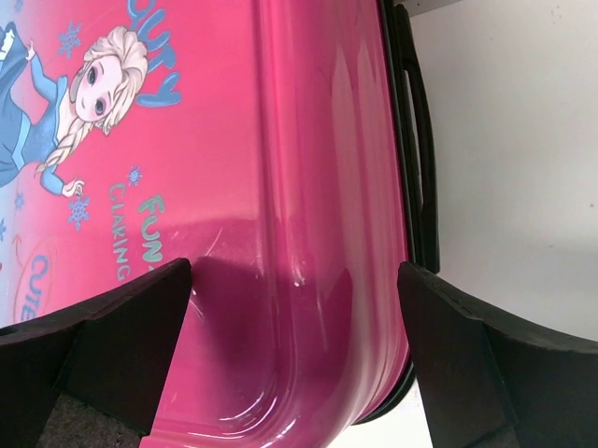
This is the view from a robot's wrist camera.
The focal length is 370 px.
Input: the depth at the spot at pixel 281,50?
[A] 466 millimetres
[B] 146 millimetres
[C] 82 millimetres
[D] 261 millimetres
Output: B
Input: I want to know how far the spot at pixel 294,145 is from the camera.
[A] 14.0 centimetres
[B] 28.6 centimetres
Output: A
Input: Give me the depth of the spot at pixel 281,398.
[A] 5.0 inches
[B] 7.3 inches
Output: A
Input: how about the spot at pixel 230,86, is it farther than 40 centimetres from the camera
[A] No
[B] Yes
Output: A
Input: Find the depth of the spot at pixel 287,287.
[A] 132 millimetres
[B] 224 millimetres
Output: A
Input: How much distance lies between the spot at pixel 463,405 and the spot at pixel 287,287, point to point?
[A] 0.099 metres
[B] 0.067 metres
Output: B
